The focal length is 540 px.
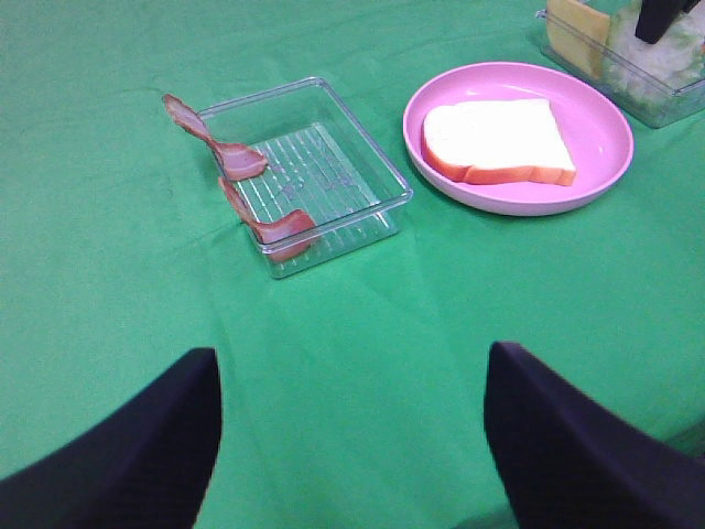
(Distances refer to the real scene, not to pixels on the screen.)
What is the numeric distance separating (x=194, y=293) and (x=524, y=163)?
1.010ft

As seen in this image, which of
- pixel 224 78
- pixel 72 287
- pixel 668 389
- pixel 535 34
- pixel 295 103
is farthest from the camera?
pixel 535 34

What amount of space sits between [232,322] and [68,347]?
0.121m

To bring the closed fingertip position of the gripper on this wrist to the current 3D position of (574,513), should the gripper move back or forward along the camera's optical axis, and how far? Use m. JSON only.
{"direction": "back", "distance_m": 0.041}

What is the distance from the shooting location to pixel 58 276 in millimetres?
451

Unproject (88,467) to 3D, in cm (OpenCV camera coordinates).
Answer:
(-3.5, 3.0, 7.3)

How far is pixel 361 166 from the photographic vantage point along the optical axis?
1.685ft

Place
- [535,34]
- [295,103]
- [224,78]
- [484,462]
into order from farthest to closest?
[535,34]
[224,78]
[295,103]
[484,462]

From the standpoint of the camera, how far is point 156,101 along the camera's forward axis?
607 millimetres

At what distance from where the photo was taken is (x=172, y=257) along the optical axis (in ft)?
1.515

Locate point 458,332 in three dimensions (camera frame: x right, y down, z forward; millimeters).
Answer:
(81, 69, 408)

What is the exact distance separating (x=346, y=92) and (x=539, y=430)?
1.829 feet

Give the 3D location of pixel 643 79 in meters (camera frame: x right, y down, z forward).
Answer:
(0.290, -0.159, 0.543)

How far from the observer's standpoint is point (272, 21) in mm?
718

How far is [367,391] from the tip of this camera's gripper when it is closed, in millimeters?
269

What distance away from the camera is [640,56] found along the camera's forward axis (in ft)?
1.749

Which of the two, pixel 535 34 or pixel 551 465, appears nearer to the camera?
pixel 551 465

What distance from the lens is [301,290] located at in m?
0.437

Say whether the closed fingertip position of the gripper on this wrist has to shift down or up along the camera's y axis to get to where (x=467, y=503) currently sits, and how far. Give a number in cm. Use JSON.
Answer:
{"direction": "down", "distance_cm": 12.7}

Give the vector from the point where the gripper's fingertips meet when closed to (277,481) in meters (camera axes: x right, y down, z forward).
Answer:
(-0.046, 0.119, 0.222)

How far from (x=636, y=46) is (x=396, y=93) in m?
0.240

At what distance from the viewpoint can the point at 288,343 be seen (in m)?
0.405

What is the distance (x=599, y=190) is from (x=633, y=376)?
0.511 ft

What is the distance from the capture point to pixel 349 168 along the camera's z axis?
52.6 cm

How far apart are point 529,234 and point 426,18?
0.381 metres

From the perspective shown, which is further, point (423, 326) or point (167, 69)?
point (167, 69)

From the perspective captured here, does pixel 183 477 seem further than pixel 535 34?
No
